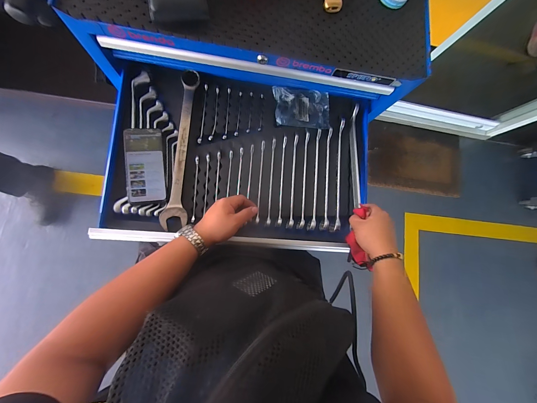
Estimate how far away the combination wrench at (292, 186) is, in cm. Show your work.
Edge pixels: (297, 134), (289, 228)
True span across the line of sight: about 22.4 cm
Apparent span = sqrt((297 - 289)^2 + (228 - 134)^2) = 94 px
Focal length: about 230 px
Depth = focal length * true span / apparent span = 230 * 22.4 / 94 = 54.8 cm
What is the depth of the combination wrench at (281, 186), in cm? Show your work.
Edge pixels: (284, 135), (279, 226)
True span across the line of sight: about 21.7 cm
Apparent span = sqrt((284 - 279)^2 + (226 - 135)^2) = 91 px
Depth = focal length * true span / apparent span = 230 * 21.7 / 91 = 54.8 cm
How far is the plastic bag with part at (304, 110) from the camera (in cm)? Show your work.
Edge pixels: (275, 106), (329, 110)
True span across the line of sight: about 13.3 cm
Apparent span = sqrt((329 - 275)^2 + (110 - 106)^2) = 54 px
Depth = focal length * true span / apparent span = 230 * 13.3 / 54 = 56.6 cm
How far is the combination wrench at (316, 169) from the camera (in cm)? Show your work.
Edge pixels: (317, 129), (311, 229)
True span across the line of sight: about 24.4 cm
Apparent span = sqrt((317 - 311)^2 + (229 - 129)^2) = 100 px
Depth = focal length * true span / apparent span = 230 * 24.4 / 100 = 56.1 cm
